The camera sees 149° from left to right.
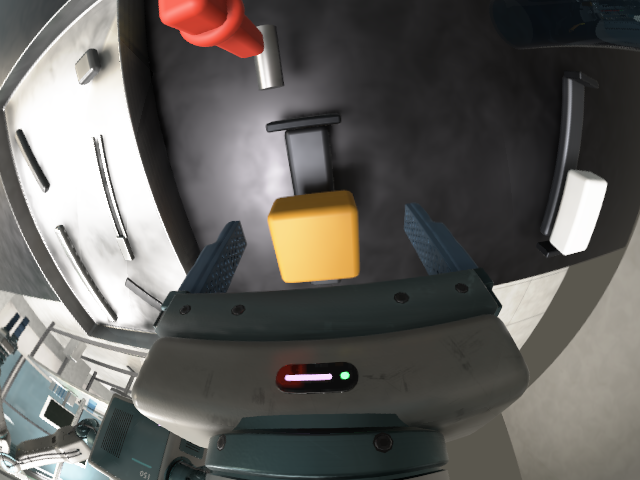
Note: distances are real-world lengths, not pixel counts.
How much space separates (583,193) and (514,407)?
6.881 metres

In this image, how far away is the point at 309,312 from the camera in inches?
2.73

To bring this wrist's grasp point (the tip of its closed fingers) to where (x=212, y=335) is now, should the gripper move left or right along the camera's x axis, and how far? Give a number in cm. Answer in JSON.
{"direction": "left", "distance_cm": 3.4}

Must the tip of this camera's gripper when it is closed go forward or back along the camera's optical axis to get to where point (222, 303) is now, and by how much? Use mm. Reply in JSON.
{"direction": "back", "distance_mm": 88}

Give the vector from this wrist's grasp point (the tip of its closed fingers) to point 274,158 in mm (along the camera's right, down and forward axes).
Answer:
(-58, -89, 124)

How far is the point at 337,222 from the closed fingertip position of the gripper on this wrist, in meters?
0.060

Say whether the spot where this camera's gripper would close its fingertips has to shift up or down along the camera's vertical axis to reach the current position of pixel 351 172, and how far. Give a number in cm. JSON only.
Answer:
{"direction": "up", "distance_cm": 7.3}

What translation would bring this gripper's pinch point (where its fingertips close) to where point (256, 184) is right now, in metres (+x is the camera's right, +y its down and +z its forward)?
(-0.084, -0.061, 0.142)

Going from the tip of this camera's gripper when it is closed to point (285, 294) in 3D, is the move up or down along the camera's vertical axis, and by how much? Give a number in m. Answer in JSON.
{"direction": "down", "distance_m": 0.028}

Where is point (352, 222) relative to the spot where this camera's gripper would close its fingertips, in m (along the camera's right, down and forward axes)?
(0.028, -0.005, 0.059)

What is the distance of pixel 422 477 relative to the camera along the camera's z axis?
0.089 feet

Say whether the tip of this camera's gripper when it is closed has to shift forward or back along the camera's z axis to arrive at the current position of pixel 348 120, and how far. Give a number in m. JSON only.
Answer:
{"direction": "forward", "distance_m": 0.100}

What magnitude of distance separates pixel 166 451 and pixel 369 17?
88.1cm

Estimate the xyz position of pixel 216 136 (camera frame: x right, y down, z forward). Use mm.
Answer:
(-129, -129, 270)

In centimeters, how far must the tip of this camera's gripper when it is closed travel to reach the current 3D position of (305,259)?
8.7

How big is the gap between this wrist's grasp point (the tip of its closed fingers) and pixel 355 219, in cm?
6.6

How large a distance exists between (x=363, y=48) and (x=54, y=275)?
0.822m

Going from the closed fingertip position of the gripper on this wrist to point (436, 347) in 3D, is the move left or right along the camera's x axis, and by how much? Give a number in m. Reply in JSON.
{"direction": "right", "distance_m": 0.027}

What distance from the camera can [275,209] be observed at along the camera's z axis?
228mm

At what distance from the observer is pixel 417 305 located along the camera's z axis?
66mm
